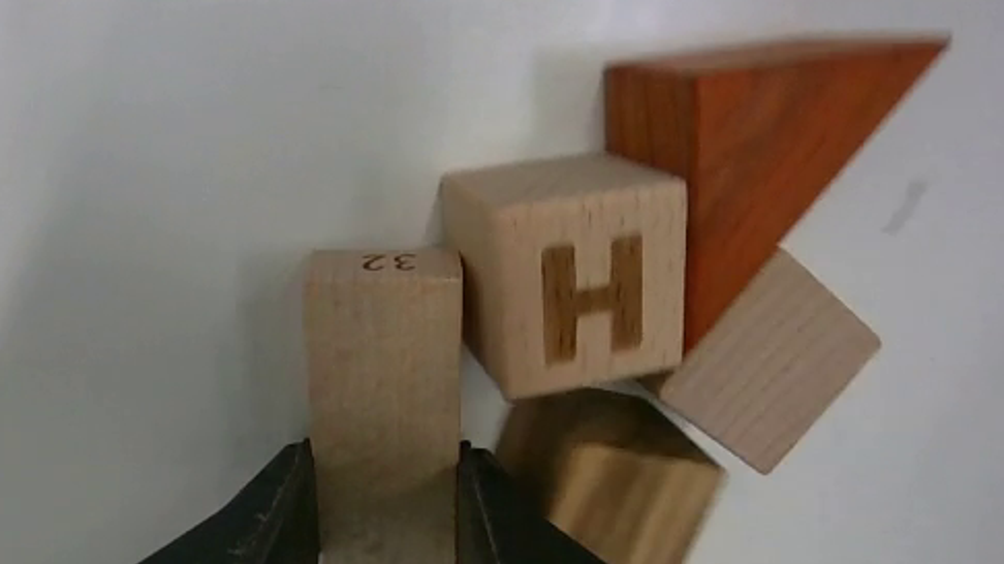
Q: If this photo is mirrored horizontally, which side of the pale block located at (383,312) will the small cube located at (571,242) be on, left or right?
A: Left.
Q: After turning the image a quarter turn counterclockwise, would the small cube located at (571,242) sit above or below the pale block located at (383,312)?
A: Above.
